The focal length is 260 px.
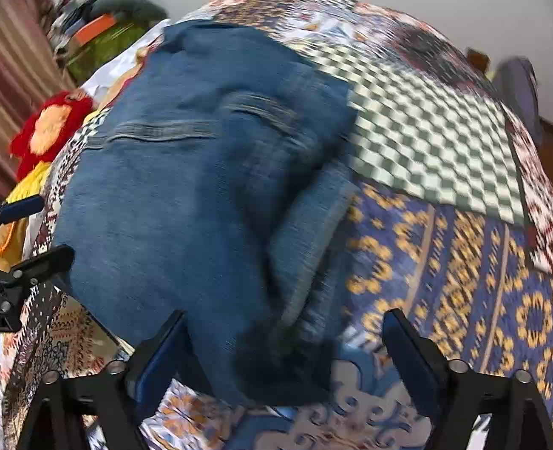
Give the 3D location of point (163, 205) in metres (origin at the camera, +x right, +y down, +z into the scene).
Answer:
(-0.060, -0.011, 0.129)

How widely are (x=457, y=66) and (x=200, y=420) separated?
52.8 centimetres

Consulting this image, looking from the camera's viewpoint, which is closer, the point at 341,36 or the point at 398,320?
the point at 398,320

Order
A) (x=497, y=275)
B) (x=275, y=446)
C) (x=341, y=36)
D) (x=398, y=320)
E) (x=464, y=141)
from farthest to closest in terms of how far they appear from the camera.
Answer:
(x=341, y=36) → (x=464, y=141) → (x=497, y=275) → (x=275, y=446) → (x=398, y=320)

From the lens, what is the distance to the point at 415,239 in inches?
6.95

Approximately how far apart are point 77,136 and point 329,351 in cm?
51.1

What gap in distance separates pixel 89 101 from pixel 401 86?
71.6cm

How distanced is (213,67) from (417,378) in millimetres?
205

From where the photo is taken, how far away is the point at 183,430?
124 mm

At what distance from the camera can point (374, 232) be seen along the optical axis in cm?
18.7

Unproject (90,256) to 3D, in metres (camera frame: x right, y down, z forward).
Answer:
(-0.116, 0.018, 0.132)

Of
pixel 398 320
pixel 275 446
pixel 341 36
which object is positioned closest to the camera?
pixel 398 320

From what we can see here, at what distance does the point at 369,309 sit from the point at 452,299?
6.3 centimetres

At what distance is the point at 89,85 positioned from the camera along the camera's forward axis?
0.568 meters

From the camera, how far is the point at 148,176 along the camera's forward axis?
139 millimetres

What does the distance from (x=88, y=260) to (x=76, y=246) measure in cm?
1.8

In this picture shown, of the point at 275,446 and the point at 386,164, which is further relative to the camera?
the point at 386,164

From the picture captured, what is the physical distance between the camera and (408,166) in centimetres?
20.8

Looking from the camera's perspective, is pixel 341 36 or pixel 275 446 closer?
pixel 275 446

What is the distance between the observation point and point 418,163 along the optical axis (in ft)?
0.683

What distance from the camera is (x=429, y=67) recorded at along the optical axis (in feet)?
0.884

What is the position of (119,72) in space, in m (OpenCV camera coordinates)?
(-0.520, -0.508, 0.635)

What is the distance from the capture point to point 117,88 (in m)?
0.467
